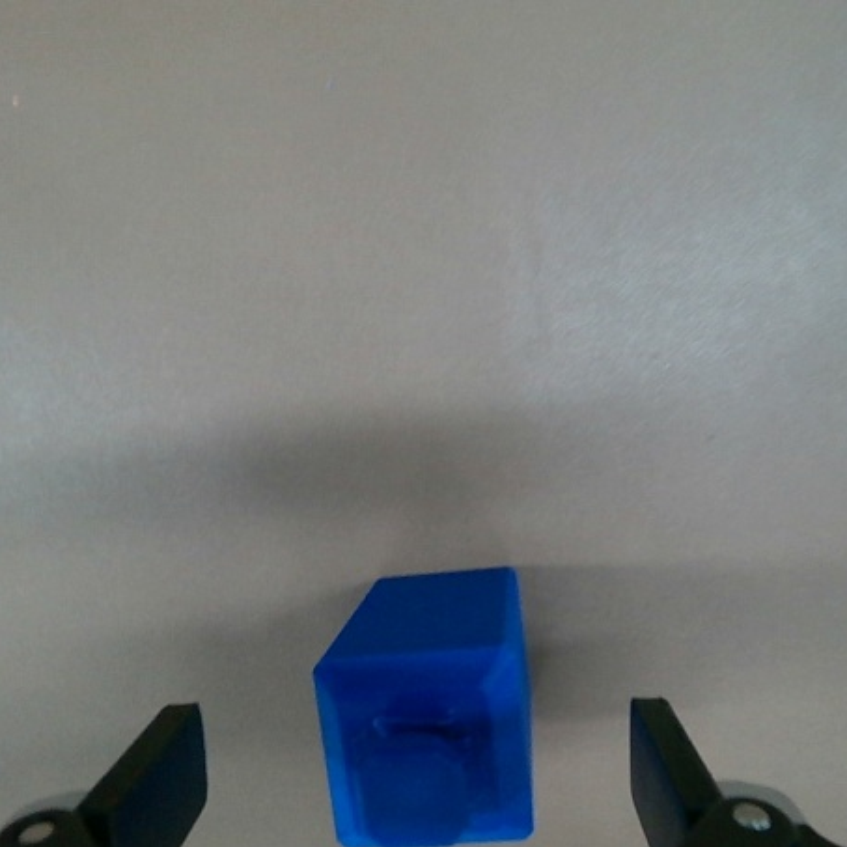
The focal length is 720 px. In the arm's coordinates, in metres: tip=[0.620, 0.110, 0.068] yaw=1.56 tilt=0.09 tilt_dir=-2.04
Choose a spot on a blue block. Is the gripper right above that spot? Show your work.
Blue block: at (420, 680)
Spot straight below the gripper: (427, 685)
Offset right in the image ≈ -0.002 m
Offset up in the image ≈ 0.001 m
Image right, in the arm's axes = (cos(yaw), sin(yaw)) = (cos(1.56), sin(1.56)) = (0.011, 1.000)
Image up, in the arm's axes = (-sin(yaw), cos(yaw)) = (-1.000, 0.011)
Move = offset right × image right + offset up × image up = -0.002 × (0.011, 1.000) + 0.001 × (-1.000, 0.011) = (-0.001, -0.002) m
Goal = tip + move = (0.620, 0.110) + (-0.001, -0.002) = (0.619, 0.108) m
Length of the move = √((-0.001)² + (-0.002)²) = 0.002 m
Lined up (within 0.02 m)? 0.002 < 0.02, so yes
